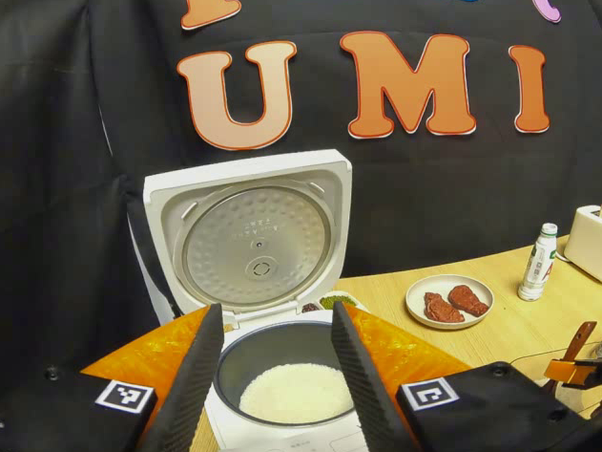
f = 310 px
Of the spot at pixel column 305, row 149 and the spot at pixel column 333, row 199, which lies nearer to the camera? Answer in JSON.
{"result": "spot at pixel column 333, row 199"}

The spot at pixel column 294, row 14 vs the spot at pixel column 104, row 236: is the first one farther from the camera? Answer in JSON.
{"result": false}

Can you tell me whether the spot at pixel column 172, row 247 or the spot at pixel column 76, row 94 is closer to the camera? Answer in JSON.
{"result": "spot at pixel column 172, row 247"}

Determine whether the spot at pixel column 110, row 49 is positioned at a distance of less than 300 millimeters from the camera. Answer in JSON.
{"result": false}

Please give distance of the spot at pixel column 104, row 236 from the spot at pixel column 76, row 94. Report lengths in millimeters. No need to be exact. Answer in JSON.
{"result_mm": 506}

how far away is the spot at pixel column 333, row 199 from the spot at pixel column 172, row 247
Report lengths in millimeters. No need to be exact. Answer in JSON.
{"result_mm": 203}

